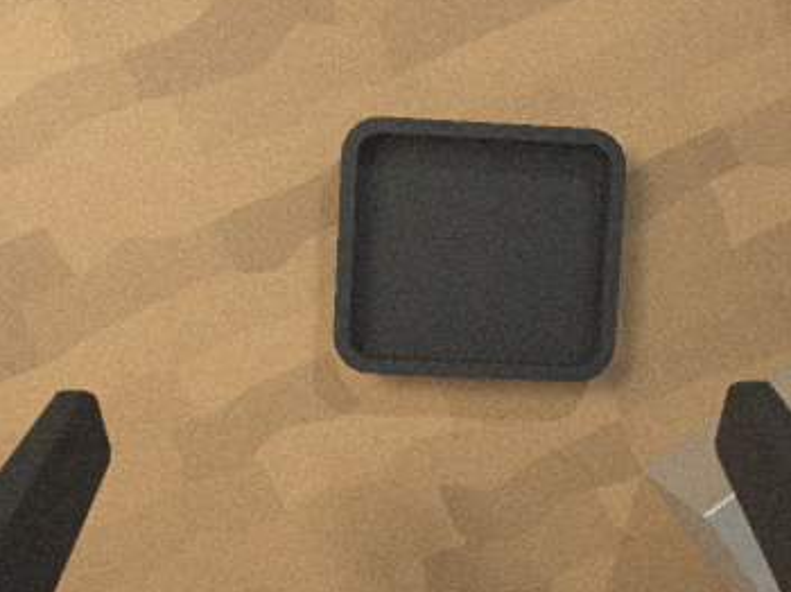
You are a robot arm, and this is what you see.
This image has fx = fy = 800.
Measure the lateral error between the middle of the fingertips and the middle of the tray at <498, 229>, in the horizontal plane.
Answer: approximately 3.6 cm
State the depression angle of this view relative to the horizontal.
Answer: approximately 86°
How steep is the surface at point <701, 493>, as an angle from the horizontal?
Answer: approximately 90°
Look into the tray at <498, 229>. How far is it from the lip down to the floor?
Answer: approximately 0.8 cm
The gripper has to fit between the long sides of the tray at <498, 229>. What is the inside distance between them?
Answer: approximately 5.7 cm
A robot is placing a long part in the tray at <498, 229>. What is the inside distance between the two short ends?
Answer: approximately 6.4 cm
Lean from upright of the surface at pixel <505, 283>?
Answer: approximately 90°
